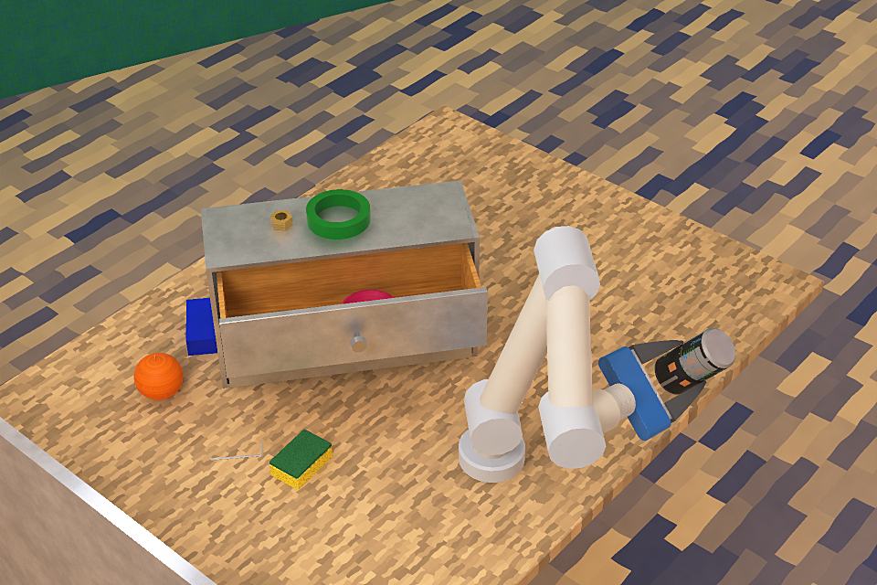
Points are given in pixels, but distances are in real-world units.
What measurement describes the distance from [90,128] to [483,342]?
247.1 centimetres

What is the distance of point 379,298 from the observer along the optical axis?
7.606ft

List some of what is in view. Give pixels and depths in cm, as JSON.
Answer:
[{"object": "can", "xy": [694, 361], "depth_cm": 210.2}, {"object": "block", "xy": [200, 327], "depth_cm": 243.6}]

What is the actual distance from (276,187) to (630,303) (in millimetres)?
1799

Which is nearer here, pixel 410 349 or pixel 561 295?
pixel 561 295

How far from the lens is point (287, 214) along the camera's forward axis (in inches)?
89.76

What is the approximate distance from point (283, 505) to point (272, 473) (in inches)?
2.47

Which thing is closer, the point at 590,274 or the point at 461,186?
the point at 590,274

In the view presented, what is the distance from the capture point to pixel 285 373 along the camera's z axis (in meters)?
2.36

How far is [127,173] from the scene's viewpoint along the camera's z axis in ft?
13.63

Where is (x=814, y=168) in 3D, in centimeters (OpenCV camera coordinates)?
(112.6, -37.1, 416.3)

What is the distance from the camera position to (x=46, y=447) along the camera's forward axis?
2.26 meters

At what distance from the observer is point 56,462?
1.80m

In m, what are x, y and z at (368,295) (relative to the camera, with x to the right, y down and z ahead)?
(-0.117, 0.005, 2.321)

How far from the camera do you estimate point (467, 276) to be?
229.2 cm

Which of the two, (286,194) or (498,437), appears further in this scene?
(286,194)

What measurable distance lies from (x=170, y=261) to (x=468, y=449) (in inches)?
72.17

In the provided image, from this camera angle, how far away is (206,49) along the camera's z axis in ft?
15.44
